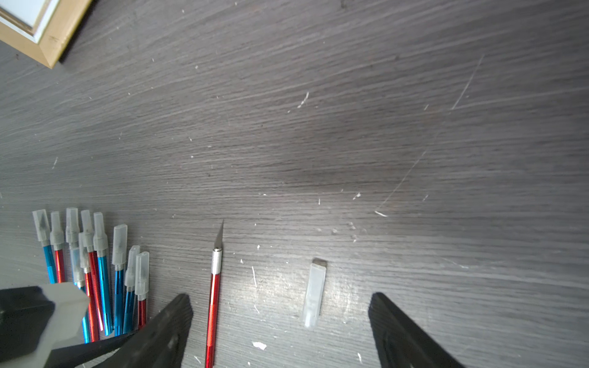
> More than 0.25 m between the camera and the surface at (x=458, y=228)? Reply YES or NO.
NO
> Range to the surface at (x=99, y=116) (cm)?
23.6 cm
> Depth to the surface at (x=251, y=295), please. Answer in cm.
17.9 cm
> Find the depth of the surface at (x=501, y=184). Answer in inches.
4.3 in
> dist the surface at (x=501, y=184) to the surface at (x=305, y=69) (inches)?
5.2 in
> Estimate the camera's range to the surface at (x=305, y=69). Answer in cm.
14.4 cm
